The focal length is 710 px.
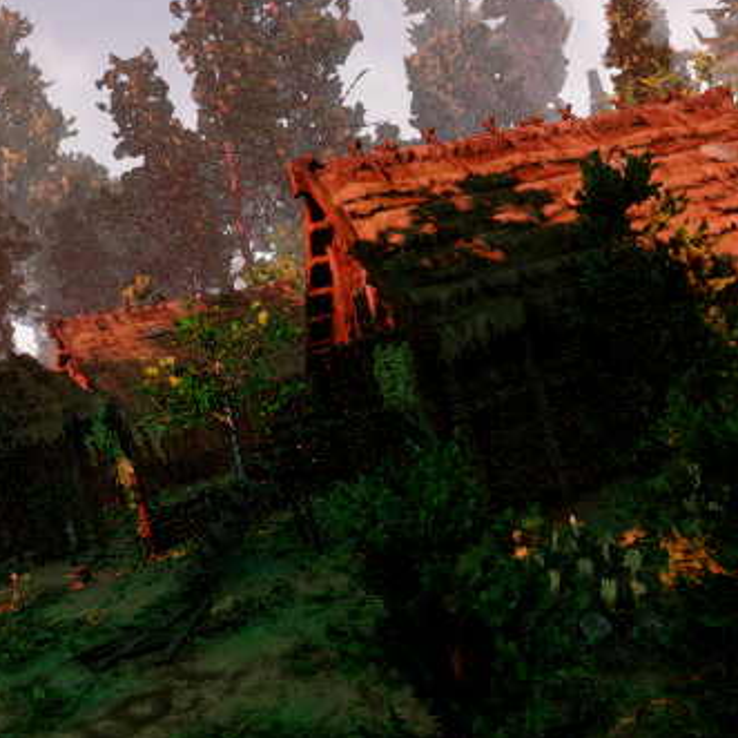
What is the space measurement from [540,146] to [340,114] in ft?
198

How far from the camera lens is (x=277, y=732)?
8.31m

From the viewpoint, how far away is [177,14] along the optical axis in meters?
70.2

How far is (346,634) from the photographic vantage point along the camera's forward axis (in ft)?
12.8

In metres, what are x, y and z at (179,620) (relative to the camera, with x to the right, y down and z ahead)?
(-3.01, 3.94, 11.33)

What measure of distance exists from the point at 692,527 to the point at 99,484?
69.1 ft

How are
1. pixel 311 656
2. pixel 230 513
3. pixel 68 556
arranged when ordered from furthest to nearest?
pixel 68 556, pixel 230 513, pixel 311 656

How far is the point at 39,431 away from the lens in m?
23.3

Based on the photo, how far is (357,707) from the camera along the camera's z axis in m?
8.62

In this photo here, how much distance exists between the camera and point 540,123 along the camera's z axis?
17807 millimetres

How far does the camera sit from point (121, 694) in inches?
377

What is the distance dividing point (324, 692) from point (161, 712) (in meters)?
2.02

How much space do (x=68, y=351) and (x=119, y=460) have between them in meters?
15.3

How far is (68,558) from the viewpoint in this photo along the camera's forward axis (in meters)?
19.6

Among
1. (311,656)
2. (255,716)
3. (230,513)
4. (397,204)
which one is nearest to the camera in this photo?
(255,716)

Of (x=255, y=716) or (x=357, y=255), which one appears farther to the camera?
(x=357, y=255)

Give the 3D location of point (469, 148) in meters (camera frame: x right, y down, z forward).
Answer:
(2.37, -5.34, 16.99)

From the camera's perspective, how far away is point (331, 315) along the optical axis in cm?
1896

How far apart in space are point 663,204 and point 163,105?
71140mm

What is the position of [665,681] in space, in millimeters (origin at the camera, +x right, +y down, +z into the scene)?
(3511, 3690, 8777)

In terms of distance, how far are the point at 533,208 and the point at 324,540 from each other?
8142mm

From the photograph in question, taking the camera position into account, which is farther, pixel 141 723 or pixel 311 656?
pixel 311 656

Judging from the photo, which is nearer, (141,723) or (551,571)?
(141,723)
